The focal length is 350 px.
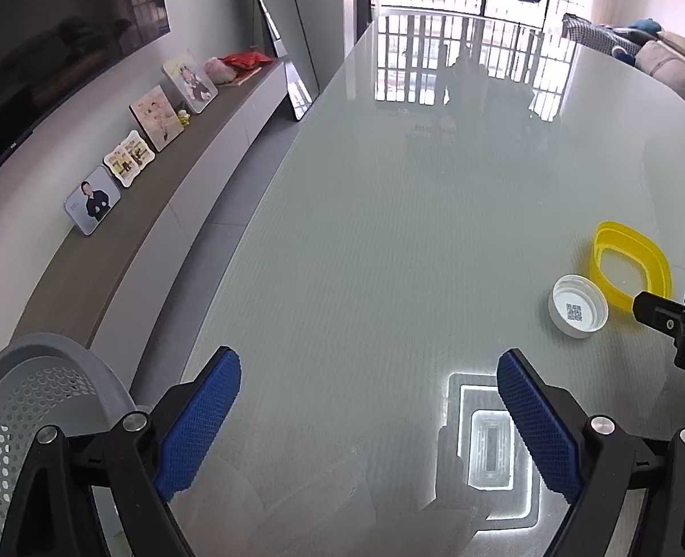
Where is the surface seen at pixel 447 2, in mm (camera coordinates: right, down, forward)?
(1031, -2826, 2655)

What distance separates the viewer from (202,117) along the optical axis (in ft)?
3.60

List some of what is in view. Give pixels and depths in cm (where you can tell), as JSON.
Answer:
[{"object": "yellow ring", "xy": [632, 268]}, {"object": "grey perforated trash basket", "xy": [23, 422]}, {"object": "glass table", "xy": [426, 228]}, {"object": "low sideboard", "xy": [142, 228], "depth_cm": 76.8}, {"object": "leaning mirror", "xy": [273, 6]}]

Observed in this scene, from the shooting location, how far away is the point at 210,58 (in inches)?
46.56

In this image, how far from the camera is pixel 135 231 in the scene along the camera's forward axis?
76.3cm

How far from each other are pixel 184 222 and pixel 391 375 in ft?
3.04

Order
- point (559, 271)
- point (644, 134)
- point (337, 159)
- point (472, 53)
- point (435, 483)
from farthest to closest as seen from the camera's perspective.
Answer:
point (472, 53)
point (644, 134)
point (337, 159)
point (559, 271)
point (435, 483)

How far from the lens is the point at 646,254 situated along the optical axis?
0.18m

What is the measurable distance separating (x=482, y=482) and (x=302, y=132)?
306 millimetres

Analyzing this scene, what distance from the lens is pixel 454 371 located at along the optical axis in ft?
0.54

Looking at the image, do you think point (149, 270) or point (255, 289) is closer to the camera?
point (255, 289)

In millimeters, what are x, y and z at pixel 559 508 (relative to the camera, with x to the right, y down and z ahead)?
(98, 111, 114)

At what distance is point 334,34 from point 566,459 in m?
2.27

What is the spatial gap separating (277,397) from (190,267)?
3.605 feet

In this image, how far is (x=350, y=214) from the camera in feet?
0.77

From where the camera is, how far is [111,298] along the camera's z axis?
0.66 meters

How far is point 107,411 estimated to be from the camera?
6.91 inches

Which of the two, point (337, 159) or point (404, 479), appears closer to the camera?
point (404, 479)
